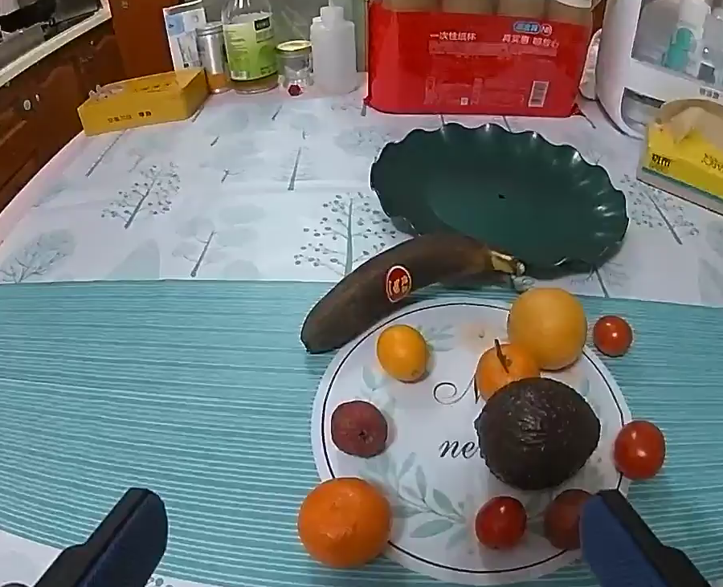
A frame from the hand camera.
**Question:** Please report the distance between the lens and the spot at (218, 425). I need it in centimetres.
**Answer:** Maybe 28.8 cm.

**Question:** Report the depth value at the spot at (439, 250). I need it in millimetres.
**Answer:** 335 mm or so.

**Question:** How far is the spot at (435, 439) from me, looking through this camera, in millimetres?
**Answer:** It's about 278 mm away.

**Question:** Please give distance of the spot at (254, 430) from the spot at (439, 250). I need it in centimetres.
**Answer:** It comes to 16.9 cm.

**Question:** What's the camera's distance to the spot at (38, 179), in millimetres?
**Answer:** Roughly 560 mm.

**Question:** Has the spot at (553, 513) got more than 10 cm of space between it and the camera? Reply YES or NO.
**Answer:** YES

